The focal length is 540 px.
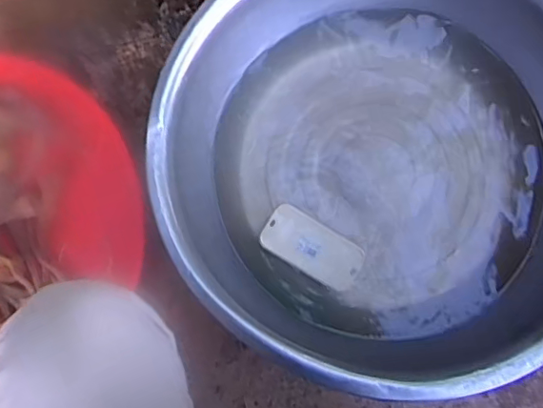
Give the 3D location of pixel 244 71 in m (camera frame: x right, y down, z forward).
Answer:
(-0.039, -0.187, 0.772)

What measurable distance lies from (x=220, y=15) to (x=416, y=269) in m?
0.410

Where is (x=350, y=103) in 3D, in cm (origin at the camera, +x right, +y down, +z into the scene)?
(11.3, -14.4, 77.8)

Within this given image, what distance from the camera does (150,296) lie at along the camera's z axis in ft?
2.373

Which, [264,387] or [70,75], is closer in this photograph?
[264,387]

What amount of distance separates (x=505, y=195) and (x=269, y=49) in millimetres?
378

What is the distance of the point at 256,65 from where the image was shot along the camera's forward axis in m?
0.778

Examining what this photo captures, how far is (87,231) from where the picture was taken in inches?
30.15

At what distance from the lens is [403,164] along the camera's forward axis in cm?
75.7

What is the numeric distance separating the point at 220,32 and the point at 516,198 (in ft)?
1.455

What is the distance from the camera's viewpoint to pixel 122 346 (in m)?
0.403

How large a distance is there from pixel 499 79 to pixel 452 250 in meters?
0.244

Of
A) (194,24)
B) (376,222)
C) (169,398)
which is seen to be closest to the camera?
(169,398)

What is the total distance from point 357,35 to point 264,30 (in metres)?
0.144

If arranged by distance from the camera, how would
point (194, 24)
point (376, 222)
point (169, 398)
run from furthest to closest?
point (376, 222) → point (194, 24) → point (169, 398)

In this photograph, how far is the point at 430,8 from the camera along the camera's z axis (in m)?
0.742

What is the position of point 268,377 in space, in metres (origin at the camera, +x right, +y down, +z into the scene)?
(-0.004, 0.231, 0.725)

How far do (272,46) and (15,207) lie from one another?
422mm

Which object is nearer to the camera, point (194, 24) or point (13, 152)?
point (194, 24)

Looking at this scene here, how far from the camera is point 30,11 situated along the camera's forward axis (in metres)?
0.839

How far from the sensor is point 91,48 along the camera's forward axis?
0.814 metres

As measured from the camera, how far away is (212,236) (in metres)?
0.708

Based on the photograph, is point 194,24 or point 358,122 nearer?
point 194,24
